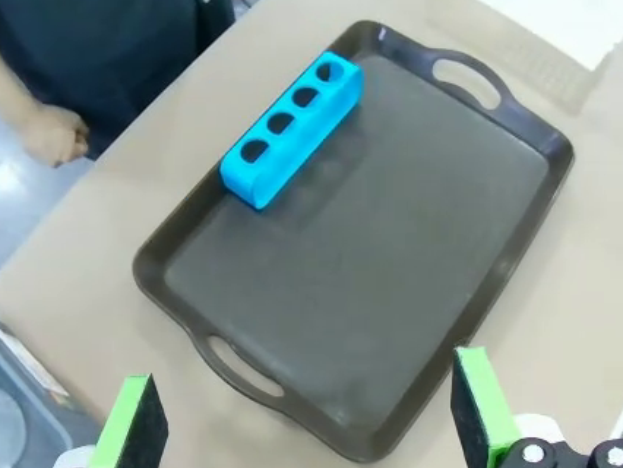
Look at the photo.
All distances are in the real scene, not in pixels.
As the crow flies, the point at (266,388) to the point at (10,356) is 8.7 inches.
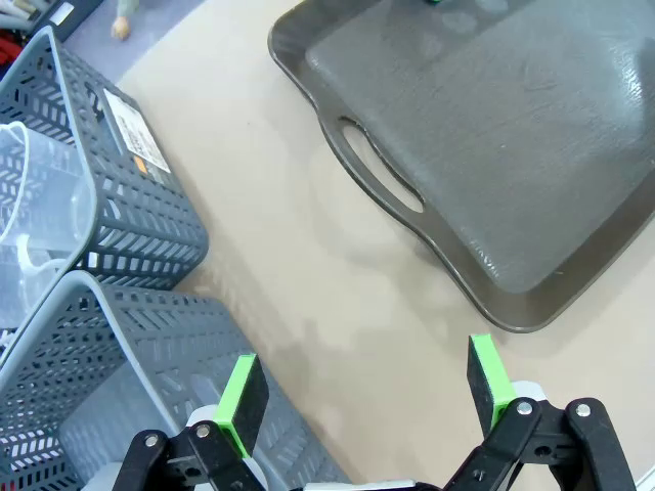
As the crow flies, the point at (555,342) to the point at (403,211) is 5.4 inches.
